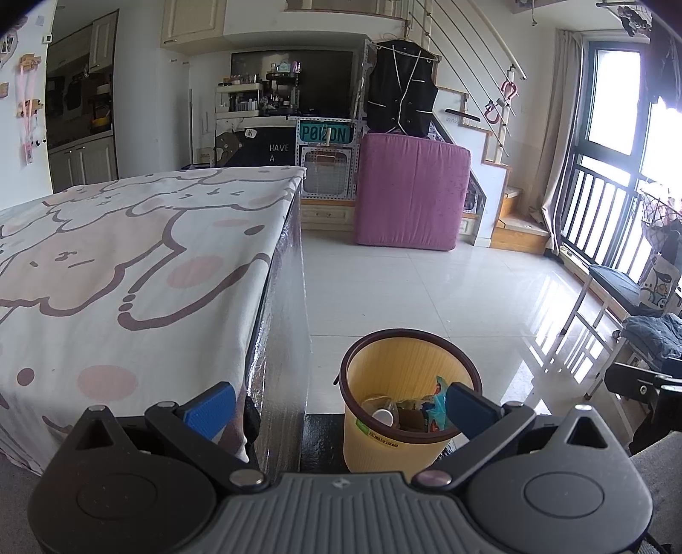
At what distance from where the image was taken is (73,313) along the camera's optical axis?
0.652 ft

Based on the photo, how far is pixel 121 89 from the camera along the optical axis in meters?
1.46

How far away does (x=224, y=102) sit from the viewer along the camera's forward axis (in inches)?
70.61

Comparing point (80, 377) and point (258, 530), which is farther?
point (80, 377)

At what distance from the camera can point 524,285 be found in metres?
1.90

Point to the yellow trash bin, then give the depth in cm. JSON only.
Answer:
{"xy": [408, 409], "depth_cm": 59.4}

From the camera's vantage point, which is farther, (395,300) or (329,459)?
(395,300)

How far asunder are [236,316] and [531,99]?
10.227 ft

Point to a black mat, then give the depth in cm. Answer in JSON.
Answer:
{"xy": [322, 439], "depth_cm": 69.4}

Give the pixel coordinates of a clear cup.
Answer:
(381, 411)

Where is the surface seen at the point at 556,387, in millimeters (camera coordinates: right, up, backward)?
(969, -343, -1166)

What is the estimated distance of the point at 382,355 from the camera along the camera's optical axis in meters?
0.61

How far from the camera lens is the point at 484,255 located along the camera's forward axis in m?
2.21

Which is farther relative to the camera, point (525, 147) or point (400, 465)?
point (525, 147)

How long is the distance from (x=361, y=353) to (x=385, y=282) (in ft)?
4.03

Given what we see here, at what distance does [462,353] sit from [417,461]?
0.708ft

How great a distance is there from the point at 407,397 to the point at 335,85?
2.33m

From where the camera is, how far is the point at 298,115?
1.85 meters

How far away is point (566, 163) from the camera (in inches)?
80.04

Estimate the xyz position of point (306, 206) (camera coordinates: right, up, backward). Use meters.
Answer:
(-0.245, 0.737, -2.166)

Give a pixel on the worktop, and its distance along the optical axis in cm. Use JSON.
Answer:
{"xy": [127, 264], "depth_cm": 26.7}
